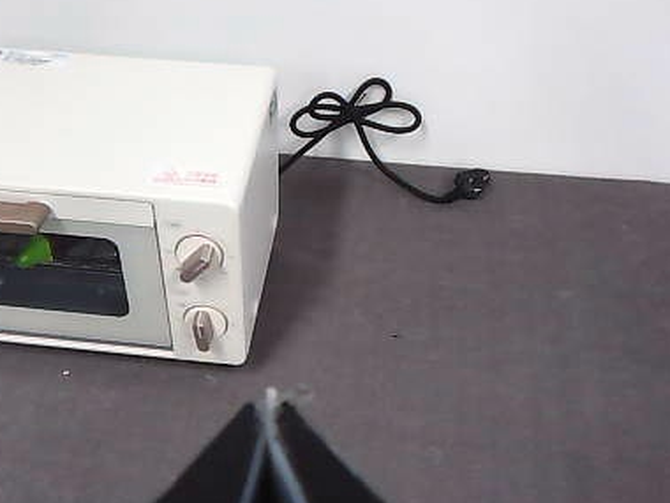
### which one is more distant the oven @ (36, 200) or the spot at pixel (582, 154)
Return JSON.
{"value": "spot at pixel (582, 154)"}

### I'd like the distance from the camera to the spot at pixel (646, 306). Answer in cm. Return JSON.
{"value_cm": 81.2}

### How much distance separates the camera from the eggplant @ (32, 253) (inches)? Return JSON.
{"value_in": 24.4}

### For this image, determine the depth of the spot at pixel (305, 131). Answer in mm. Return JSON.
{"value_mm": 918}

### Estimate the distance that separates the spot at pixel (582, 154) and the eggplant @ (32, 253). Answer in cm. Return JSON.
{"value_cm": 63.6}

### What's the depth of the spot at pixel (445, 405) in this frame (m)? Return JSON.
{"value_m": 0.701}

